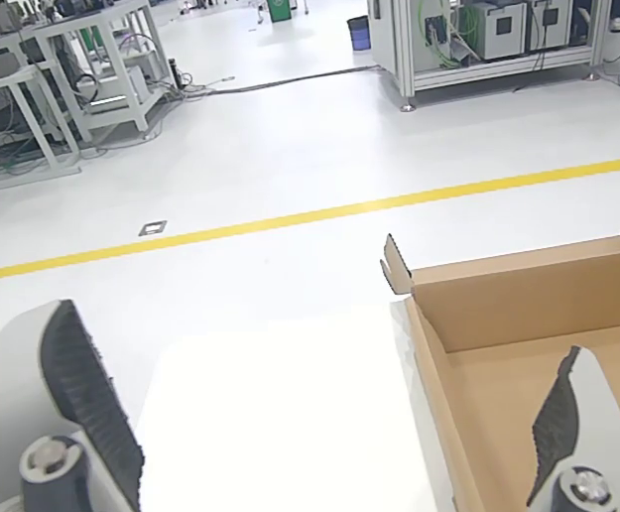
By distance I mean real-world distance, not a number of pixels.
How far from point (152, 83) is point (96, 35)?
606 millimetres

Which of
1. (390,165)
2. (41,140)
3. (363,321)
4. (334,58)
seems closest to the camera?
(363,321)

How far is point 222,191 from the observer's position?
2576 millimetres

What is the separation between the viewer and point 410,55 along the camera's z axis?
2.982 metres

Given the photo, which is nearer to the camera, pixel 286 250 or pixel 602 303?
pixel 602 303

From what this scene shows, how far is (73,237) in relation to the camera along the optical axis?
246.9cm

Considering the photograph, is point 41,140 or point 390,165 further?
point 41,140

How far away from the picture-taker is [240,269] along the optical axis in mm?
1916

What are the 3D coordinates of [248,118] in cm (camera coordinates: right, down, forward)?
(-42.8, -95.1, 347.6)

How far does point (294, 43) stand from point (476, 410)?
518.1 centimetres

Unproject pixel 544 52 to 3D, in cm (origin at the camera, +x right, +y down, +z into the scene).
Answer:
(143.1, -124.3, 301.2)

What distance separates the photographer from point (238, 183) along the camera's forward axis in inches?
103.13

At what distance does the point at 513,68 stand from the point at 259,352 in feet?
10.155

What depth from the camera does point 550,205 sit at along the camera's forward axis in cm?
186.8

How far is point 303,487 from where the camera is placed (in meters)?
0.321

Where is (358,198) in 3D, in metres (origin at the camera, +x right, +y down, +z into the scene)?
(0.223, -0.256, 2.217)

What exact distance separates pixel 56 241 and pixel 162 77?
2290mm

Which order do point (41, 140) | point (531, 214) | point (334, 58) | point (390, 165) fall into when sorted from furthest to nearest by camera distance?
point (334, 58)
point (41, 140)
point (390, 165)
point (531, 214)

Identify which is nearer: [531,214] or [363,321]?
[363,321]

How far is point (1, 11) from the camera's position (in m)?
3.633

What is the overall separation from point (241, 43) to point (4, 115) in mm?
2587

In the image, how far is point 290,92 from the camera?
380.0 centimetres

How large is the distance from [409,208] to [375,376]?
171.3 cm
